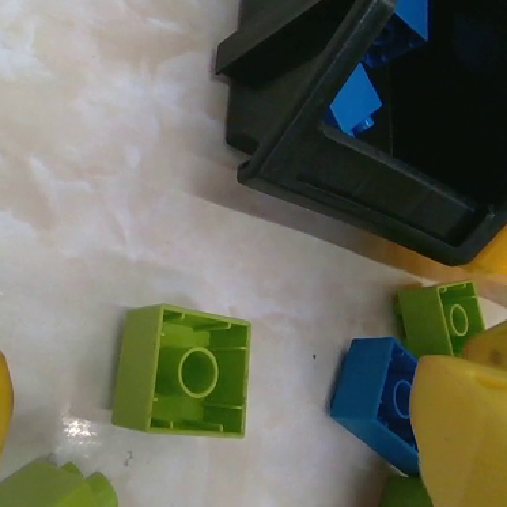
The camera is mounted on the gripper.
> Camera view: the black bin at (475, 127) left or right of the gripper?
right
> What's the along-axis gap between the gripper tips and the black bin at (475, 127) in centimetres?
15.3
